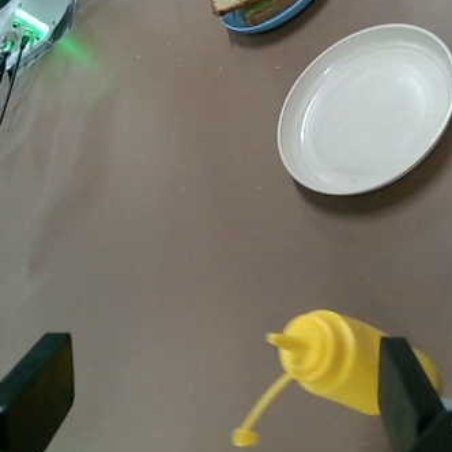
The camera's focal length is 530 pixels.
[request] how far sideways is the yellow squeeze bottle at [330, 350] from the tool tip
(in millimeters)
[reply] Right by 52 mm.
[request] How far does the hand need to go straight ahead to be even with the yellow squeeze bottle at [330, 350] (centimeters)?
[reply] ~14.8 cm.
